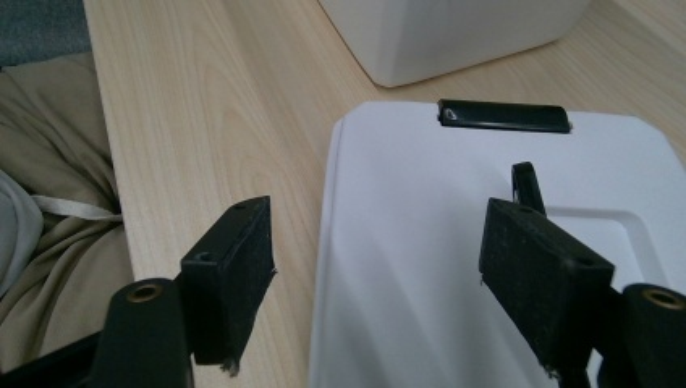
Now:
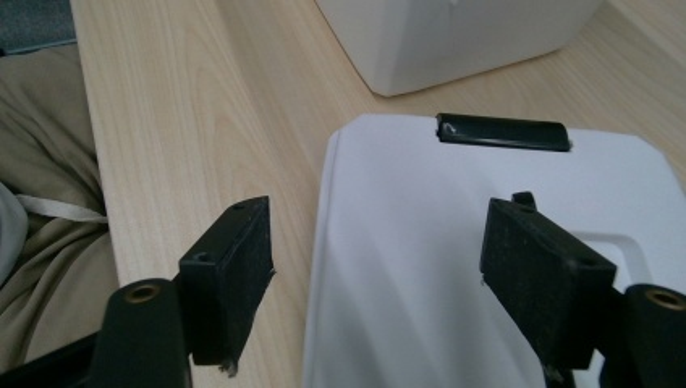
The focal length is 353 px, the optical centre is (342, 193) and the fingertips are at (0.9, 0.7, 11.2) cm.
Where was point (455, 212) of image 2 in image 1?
[456, 200]
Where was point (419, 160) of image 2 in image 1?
[421, 146]
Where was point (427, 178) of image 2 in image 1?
[430, 162]
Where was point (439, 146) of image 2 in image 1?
[440, 131]
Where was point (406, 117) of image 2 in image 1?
[408, 103]
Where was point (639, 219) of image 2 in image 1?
[642, 196]
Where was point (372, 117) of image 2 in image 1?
[375, 104]
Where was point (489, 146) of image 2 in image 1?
[490, 129]
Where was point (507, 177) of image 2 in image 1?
[508, 159]
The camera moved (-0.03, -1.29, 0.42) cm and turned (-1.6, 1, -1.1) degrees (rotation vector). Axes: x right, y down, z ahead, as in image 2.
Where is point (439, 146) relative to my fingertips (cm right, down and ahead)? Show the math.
In image 1: (440, 131)
Lens distortion: small
Without the rotation = (440, 131) rotated by (1.6, -1, 1.1) degrees = (435, 123)
Shift in y = 123 - 146 = -23 px
Pixels from centre = 123 - 193 = -70 px
Depth = (focal length * move down - pixels from centre * move ahead) / shift = (353 * (-1.29) - (-70) * 0.42) / (-23) = (-455.37 - (-29.4)) / (-23) = -425.97 / (-23) = 18.5 cm
Right of the camera = (x - centre x) * depth / focal length = (439 - 342) * 18.5 / 353 = 5.1 cm
Down from the camera = (y - centre y) * depth / focal length = (146 - 193) * 18.5 / 353 = -2.5 cm
Offset = (right, down, depth) - fingertips = (5.1, -2.5, 18.5) - (0.9, 0.7, 11.2) = (4.2, -3.2, 7.3) cm
Between the fingers? no
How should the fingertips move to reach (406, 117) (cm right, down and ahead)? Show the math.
In image 1: (408, 103)
Lens distortion: small
Without the rotation = (408, 103) rotated by (1.6, -1, 1.1) degrees = (404, 94)
Shift in y = 94 - 117 = -23 px
Pixels from centre = 94 - 193 = -99 px
Depth = (focal length * move down - pixels from centre * move ahead) / shift = (353 * (-1.29) - (-99) * 0.42) / (-23) = (-455.37 - (-41.58)) / (-23) = -413.79 / (-23) = 18.0 cm
Right of the camera = (x - centre x) * depth / focal length = (406 - 342) * 18.0 / 353 = 3.3 cm
Down from the camera = (y - centre y) * depth / focal length = (117 - 193) * 18.0 / 353 = -3.9 cm
Offset = (right, down, depth) - fingertips = (3.3, -3.9, 18.0) - (0.9, 0.7, 11.2) = (2.4, -4.6, 6.8) cm
Between the fingers? no
